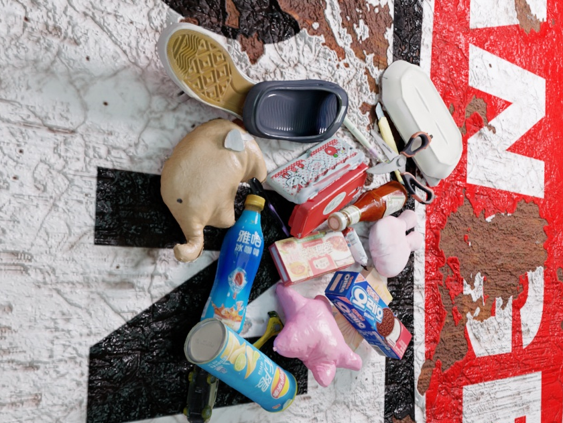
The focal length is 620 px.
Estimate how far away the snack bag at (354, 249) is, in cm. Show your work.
Opposite edges: (348, 227), (366, 268)
Actual span across the view ≈ 8.4 cm
Span in pixels = sqrt((366 - 348)^2 + (268 - 227)^2) = 45 px
Depth = focal length * actual span / span in pixels = 620 * 8.4 / 45 = 115.7 cm
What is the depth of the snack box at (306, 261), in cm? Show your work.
Opposite edges: (275, 266), (347, 243)
Actual span across the view ≈ 13.2 cm
Span in pixels = sqrt((347 - 275)^2 + (266 - 243)^2) = 76 px
Depth = focal length * actual span / span in pixels = 620 * 13.2 / 76 = 107.7 cm
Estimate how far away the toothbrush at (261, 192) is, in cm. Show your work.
Opposite edges: (251, 178), (286, 237)
Actual span across the view ≈ 11.0 cm
Span in pixels = sqrt((286 - 251)^2 + (237 - 178)^2) = 69 px
Depth = focal length * actual span / span in pixels = 620 * 11.0 / 69 = 98.8 cm
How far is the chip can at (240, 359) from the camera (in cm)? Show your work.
Opposite edges: (189, 331), (294, 398)
Actual span across the view ≈ 18.6 cm
Span in pixels = sqrt((294 - 189)^2 + (398 - 331)^2) = 125 px
Depth = focal length * actual span / span in pixels = 620 * 18.6 / 125 = 92.3 cm
